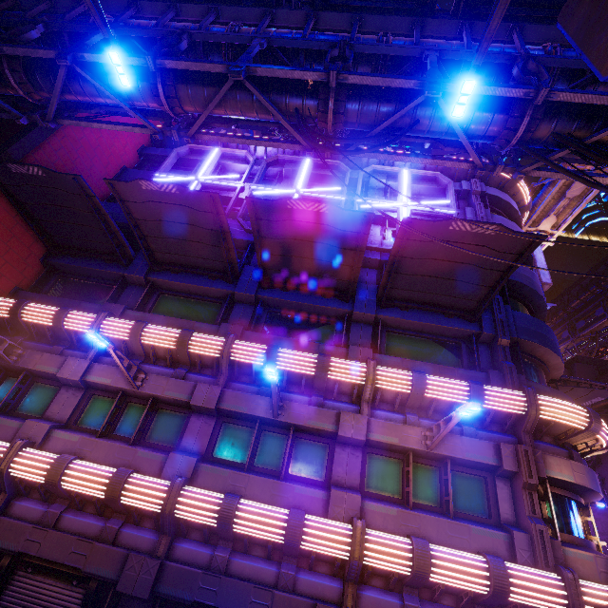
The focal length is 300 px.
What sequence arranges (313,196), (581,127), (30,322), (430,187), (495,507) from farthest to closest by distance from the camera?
1. (430,187)
2. (313,196)
3. (30,322)
4. (495,507)
5. (581,127)

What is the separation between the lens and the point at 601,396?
52.3ft

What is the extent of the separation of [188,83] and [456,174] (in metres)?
14.9

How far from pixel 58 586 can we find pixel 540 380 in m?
17.0

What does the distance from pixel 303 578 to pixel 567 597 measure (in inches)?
250

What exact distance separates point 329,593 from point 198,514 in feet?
13.1

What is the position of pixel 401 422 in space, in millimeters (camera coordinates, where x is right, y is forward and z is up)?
(3283, 10250, -3988)

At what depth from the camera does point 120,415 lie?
10.7 meters

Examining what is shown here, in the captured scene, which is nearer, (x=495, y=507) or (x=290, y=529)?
(x=290, y=529)

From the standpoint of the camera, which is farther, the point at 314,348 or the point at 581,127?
the point at 314,348

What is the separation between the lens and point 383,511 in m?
8.64

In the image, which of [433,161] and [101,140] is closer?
[433,161]

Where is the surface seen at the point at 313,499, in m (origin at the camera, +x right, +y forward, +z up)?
(0.26, 8.80, -5.65)

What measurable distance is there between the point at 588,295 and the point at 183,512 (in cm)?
6954

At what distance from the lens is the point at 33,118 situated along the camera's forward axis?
10461 millimetres

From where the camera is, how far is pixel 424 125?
843 centimetres

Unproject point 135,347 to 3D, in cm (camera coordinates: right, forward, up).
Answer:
(-631, 1138, -162)

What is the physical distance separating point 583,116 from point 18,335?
19884mm

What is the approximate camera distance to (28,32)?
9.38m

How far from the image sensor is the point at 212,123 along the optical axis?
10.2 meters

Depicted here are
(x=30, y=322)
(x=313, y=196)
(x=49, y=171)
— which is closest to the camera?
(x=49, y=171)

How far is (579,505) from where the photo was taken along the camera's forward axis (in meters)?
10.5

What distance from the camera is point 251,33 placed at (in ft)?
32.9
